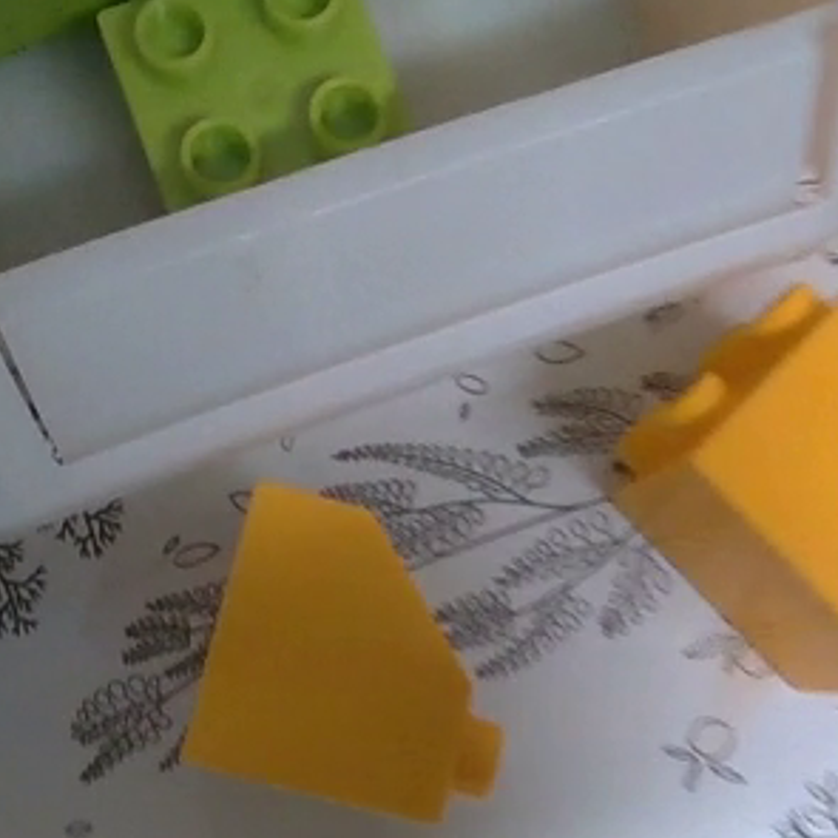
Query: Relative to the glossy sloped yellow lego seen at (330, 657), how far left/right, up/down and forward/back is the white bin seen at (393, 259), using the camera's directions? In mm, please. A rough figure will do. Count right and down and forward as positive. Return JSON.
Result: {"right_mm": 6, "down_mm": -41, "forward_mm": -8}
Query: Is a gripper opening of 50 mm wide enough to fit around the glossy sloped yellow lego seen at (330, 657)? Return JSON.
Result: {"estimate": true}
